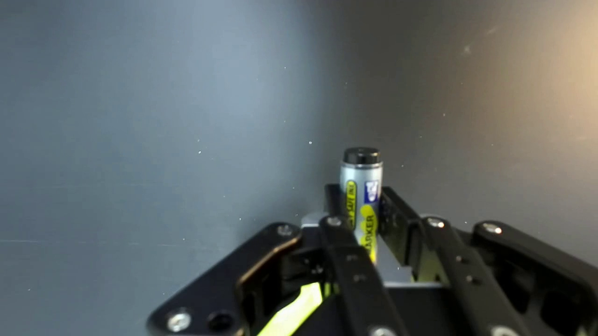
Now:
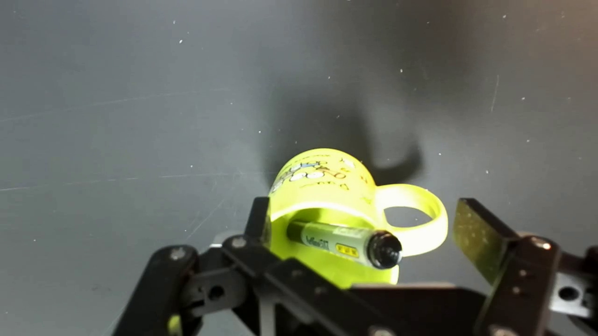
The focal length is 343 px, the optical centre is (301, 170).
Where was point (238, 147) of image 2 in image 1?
[222, 228]
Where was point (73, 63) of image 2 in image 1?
[122, 155]
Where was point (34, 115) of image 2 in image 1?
[78, 186]
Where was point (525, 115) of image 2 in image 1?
hidden
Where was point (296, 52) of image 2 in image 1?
[274, 169]
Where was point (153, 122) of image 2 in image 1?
[165, 202]
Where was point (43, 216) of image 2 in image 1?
[47, 268]
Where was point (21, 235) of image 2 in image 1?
[19, 284]
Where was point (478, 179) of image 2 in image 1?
[393, 273]
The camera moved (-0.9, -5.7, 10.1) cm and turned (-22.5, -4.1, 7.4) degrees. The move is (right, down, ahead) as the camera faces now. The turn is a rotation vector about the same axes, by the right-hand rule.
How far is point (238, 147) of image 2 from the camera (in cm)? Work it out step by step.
In image 1: (222, 228)
Lens distortion: small
Corrected for the turn = (222, 228) rotated by (22.5, 4.1, -7.4) degrees = (247, 100)
Shift in y = 100 − 147 = -47 px
Pixels from centre = 100 − 170 = -70 px
Depth = (focal length × move down − pixels from centre × move ahead) / shift = (343 × (-5.7) − (-70) × 10.1) / (-47) = (-1955.1 − (-707)) / (-47) = -1248.1 / (-47) = 26.6 cm
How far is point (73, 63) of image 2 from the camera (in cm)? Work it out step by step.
In image 1: (122, 155)
Lens distortion: small
Corrected for the turn = (122, 155) rotated by (22.5, 4.1, -7.4) degrees = (129, 38)
Shift in x = 129 − 73 = 56 px
Pixels from centre = 129 − 301 = -172 px
Depth = (focal length × move right − pixels from centre × move ahead) / shift = (343 × (-0.9) − (-172) × 10.1) / 56 = (-308.7 − (-1737.2)) / 56 = 1428.5 / 56 = 25.5 cm
